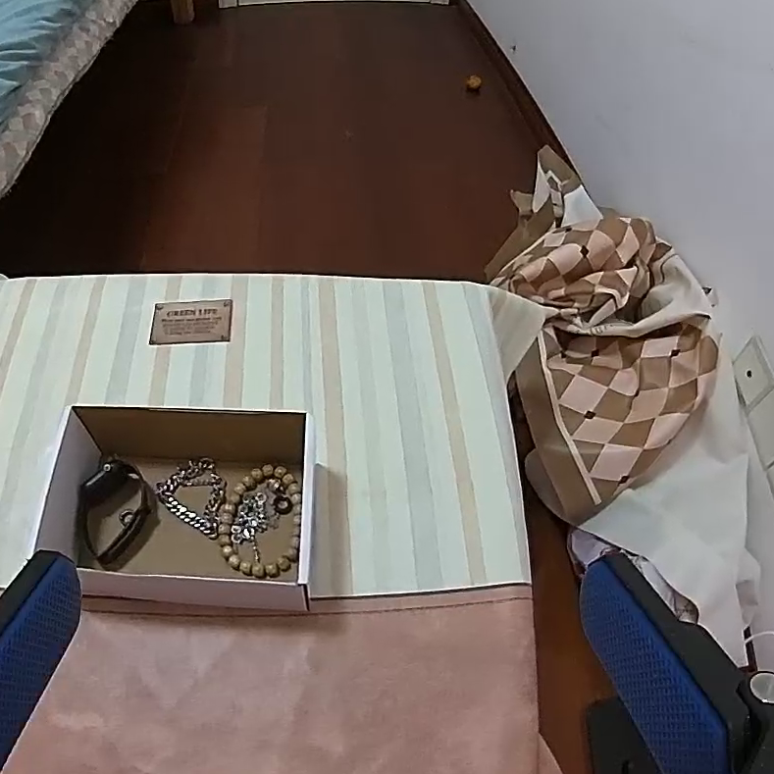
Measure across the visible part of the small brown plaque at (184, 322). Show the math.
True size ≈ 7.5 cm
Edge pixels: (153, 324), (232, 320)
Size in pixels = sqrt((232 - 153)^2 + (324 - 320)^2) = 79 px
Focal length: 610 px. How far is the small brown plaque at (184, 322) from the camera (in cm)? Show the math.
Depth = focal length * true size / size in pixels = 610 * 7.5 / 79 = 57.9 cm
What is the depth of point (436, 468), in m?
0.461
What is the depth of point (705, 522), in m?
0.682
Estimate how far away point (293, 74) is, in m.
1.719
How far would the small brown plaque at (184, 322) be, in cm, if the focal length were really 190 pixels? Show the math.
Depth = focal length * true size / size in pixels = 190 * 7.5 / 79 = 18.0 cm
